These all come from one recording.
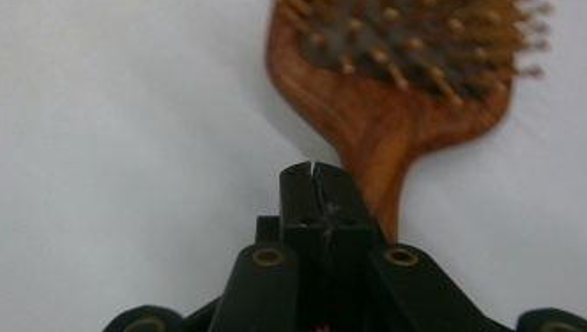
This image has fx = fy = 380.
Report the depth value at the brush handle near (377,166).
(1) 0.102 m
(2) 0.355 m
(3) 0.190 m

(1) 0.102 m

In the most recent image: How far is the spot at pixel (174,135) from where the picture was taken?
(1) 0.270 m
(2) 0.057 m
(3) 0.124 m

(3) 0.124 m

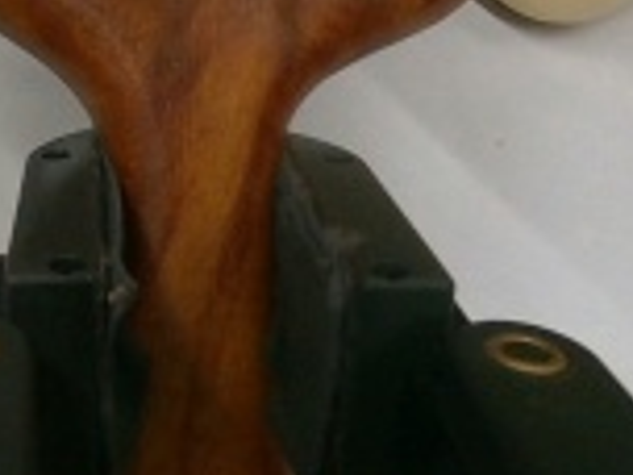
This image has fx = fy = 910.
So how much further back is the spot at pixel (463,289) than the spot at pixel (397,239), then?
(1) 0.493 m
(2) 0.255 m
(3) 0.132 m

(3) 0.132 m

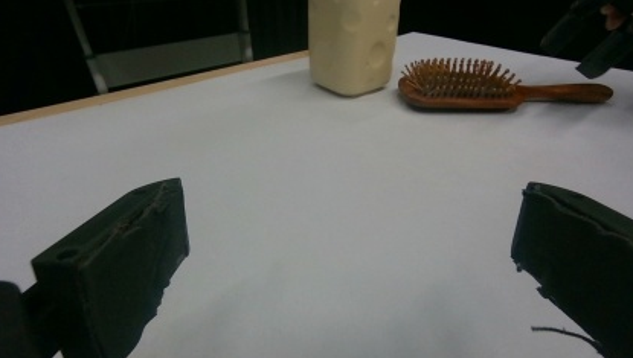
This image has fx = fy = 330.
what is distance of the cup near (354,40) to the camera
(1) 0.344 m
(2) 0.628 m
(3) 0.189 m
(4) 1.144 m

(1) 0.344 m

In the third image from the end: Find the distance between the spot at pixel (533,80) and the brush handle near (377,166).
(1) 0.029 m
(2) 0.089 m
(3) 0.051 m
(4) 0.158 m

(2) 0.089 m

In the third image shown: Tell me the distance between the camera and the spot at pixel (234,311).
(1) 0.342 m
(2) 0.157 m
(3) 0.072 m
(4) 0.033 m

(2) 0.157 m

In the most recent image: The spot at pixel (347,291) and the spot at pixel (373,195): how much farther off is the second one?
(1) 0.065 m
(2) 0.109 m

(1) 0.065 m

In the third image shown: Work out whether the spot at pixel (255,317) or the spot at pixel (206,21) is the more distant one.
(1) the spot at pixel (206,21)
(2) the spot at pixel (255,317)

(1) the spot at pixel (206,21)

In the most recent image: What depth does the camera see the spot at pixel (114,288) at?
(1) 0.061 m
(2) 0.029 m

(1) 0.061 m

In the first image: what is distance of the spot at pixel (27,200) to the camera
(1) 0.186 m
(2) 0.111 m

(2) 0.111 m

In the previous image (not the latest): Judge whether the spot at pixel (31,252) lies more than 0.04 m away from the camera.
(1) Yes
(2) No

(1) Yes

